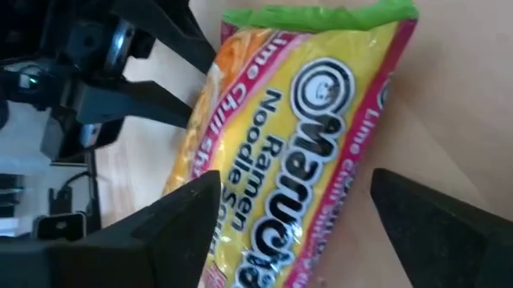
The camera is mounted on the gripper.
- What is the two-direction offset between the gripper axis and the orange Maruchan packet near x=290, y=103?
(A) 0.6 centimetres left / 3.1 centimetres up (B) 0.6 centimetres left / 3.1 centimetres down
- A
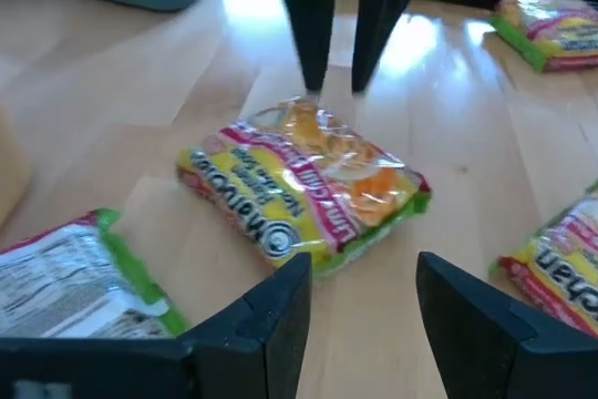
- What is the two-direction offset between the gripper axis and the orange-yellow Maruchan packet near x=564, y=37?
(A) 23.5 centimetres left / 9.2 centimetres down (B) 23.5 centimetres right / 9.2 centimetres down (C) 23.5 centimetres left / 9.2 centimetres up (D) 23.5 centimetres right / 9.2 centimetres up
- D
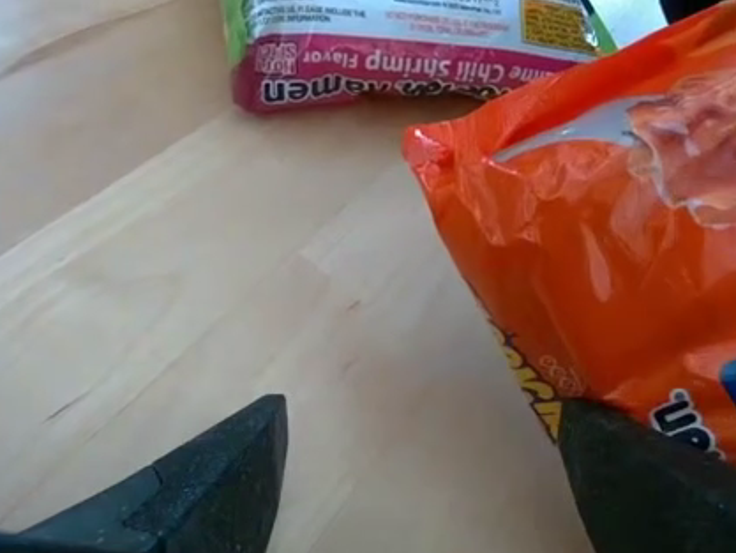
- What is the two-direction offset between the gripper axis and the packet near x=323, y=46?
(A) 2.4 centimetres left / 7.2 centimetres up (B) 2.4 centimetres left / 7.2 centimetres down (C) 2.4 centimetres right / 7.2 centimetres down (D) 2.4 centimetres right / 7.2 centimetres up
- A
